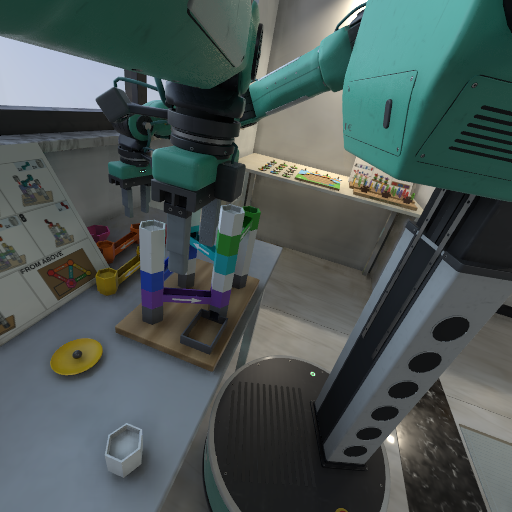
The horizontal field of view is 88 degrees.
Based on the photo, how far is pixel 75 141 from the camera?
653mm

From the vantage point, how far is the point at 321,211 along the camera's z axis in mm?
2267

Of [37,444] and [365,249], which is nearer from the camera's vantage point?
[37,444]

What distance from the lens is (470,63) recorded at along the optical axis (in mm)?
234

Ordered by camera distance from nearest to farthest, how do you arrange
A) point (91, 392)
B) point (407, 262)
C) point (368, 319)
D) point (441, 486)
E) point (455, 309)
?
1. point (91, 392)
2. point (455, 309)
3. point (407, 262)
4. point (368, 319)
5. point (441, 486)

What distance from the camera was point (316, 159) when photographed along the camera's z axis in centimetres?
209.6

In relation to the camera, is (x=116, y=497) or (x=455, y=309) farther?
(x=455, y=309)

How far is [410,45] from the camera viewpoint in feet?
0.96

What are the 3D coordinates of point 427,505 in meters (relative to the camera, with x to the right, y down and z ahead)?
(0.628, 0.913, 0.969)

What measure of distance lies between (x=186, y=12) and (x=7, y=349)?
1.870ft

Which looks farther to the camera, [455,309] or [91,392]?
[455,309]

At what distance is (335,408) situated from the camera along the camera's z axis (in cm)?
76.5

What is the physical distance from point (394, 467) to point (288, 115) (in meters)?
2.16

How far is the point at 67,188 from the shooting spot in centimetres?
70.5

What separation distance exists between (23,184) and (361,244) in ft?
7.38

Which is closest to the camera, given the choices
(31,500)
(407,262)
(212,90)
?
(212,90)

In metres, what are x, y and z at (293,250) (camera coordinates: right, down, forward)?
(0.353, -0.052, 2.491)

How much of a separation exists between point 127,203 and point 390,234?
6.779ft

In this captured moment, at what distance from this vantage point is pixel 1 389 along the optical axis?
0.38 meters

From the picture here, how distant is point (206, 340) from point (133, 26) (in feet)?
1.60

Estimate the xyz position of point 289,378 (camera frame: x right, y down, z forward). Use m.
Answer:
(0.127, 0.464, 1.001)

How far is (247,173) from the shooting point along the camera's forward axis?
2253 mm

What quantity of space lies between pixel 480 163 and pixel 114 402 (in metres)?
0.58
